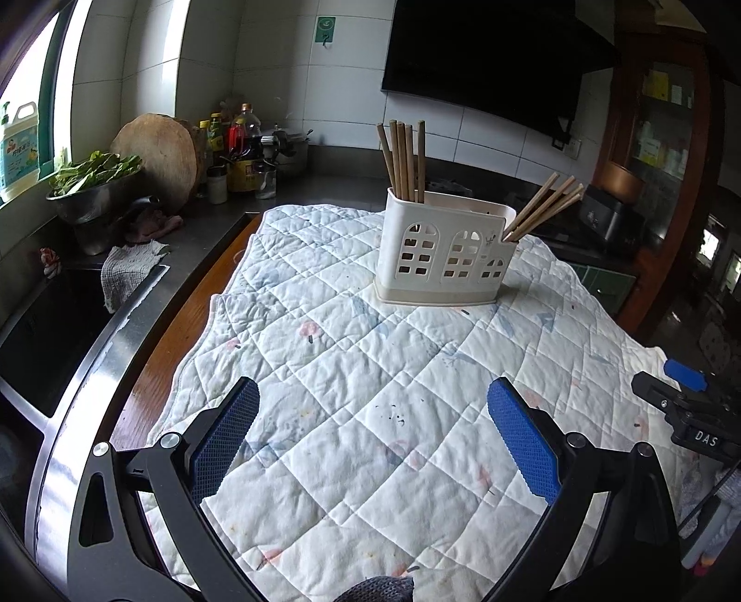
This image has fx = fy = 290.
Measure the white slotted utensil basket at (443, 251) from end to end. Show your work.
Physical size ≈ 15.7 cm
Edges: (439, 305), (455, 195)
Size in pixels = √((455 − 439)² + (305 − 195)²) = 111 px
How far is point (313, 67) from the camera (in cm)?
83.6
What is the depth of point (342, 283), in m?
0.41
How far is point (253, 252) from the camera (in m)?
0.46
